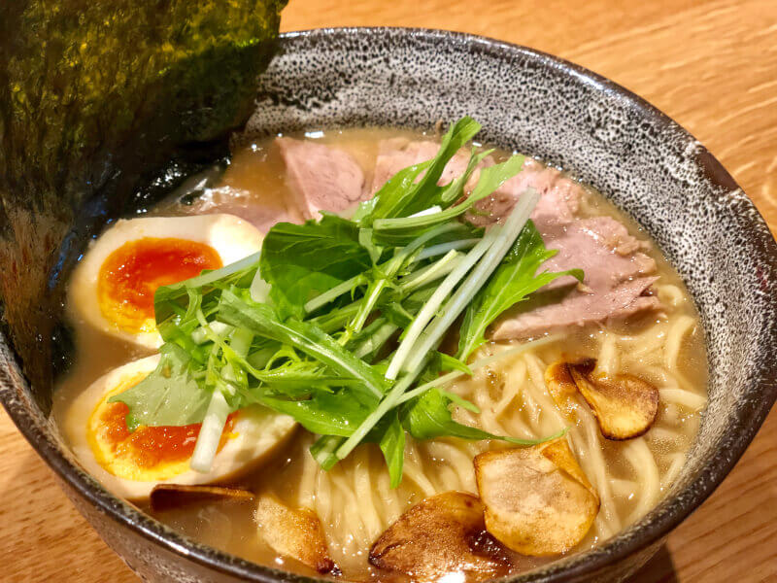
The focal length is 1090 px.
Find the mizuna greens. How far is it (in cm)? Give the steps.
Pixel: (348, 316)
Opposite edges: (130, 425), (534, 230)
Apparent size = sqrt((534 - 130)^2 + (425 - 230)^2) = 449 px
Physical size: about 10.2 cm
Depth = focal length * physical size / apparent size = 1090 * 10.2 / 449 = 24.8 cm
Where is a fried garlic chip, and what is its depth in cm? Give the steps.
Pixel: (536, 497)
Opposite edges: (475, 458), (587, 531)
Apparent size = sqrt((587 - 475)^2 + (531 - 458)^2) = 134 px
Physical size: about 2.9 cm
Depth = focal length * physical size / apparent size = 1090 * 2.9 / 134 = 23.6 cm
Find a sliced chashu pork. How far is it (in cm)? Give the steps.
Pixel: (558, 232)
Opposite edges: (391, 139), (658, 308)
Apparent size = sqrt((658 - 391)^2 + (308 - 139)^2) = 316 px
Physical size: about 8.4 cm
Depth = focal length * physical size / apparent size = 1090 * 8.4 / 316 = 29.0 cm
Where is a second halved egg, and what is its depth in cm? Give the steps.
Pixel: (152, 267)
Opposite edges: (74, 310), (241, 219)
Apparent size = sqrt((241 - 74)^2 + (310 - 219)^2) = 190 px
Physical size: about 5.0 cm
Depth = focal length * physical size / apparent size = 1090 * 5.0 / 190 = 28.7 cm
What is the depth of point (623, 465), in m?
0.255
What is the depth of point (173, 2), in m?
0.291
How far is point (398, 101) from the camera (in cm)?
32.9
